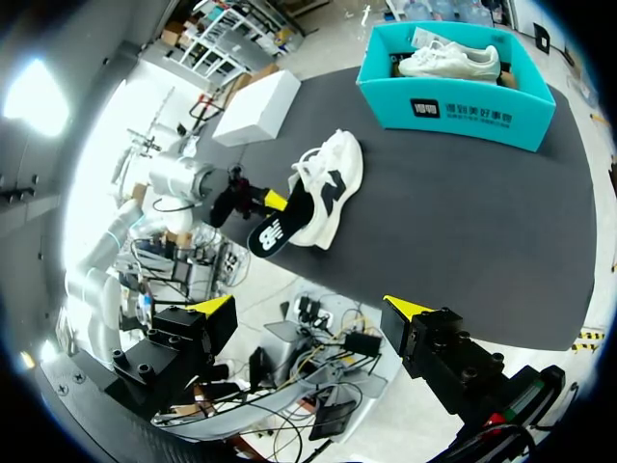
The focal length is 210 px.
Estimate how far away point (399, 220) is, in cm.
38.2
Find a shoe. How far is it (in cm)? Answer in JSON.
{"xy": [331, 169], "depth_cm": 42.2}
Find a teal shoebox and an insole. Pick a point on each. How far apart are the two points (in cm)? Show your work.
Teal shoebox: pixel (397, 103), depth: about 33.1 cm
Insole: pixel (271, 235), depth: about 35.9 cm
Offset across the image: about 36.2 cm
Depth offset = 35.9 - 33.1 = 2.8 cm
Distance = sqrt(offset across the image^2 + depth offset^2) = sqrt(36.2^2 + 2.8^2) = 36.3 cm
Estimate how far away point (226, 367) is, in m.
1.63
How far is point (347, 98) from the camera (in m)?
0.53
